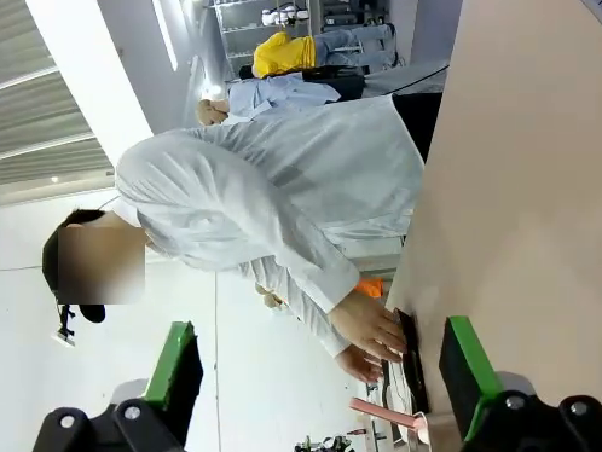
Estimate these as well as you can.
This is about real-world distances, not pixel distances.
The distance from the spot at column 85, row 80 to the spot at column 542, row 210 is 352 cm.
The distance from the spot at column 25, row 294 to the spot at column 364, row 137 is 550 cm.
The distance from the spot at column 410, row 330 to the spot at column 152, row 86 is 343 cm.
In camera coordinates, the spot at column 25, row 294 has a depth of 482 cm.
Depth comparison of the spot at column 152, row 86 and the spot at column 85, row 80: the farther is the spot at column 152, row 86.
Along the optical axis, the spot at column 149, row 342 is offset behind the spot at column 364, row 137 by 455 cm.
